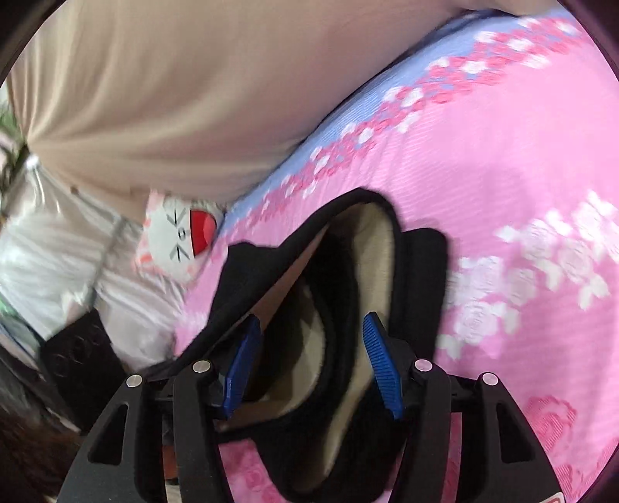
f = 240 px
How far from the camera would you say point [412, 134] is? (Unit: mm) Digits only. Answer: 221
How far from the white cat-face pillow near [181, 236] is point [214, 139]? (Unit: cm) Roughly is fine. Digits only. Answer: 50
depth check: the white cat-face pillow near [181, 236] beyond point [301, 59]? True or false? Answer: true
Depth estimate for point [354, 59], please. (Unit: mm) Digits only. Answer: 278
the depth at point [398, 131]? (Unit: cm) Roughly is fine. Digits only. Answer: 24
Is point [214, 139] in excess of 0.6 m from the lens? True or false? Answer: false
